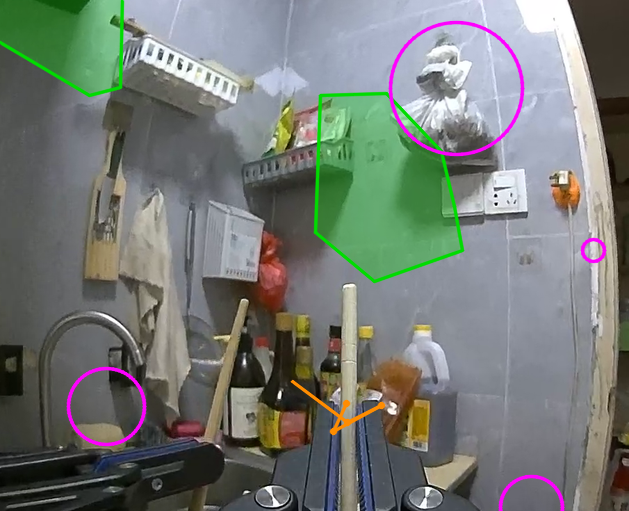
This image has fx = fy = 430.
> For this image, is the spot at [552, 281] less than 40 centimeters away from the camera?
no
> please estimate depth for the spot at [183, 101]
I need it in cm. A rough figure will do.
83
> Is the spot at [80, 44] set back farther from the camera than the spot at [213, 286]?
no
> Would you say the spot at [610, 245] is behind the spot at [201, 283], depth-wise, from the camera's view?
no
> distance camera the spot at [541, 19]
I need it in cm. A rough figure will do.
74
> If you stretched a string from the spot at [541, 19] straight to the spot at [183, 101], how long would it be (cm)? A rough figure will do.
79
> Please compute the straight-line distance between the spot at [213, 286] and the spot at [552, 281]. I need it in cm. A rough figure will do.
69
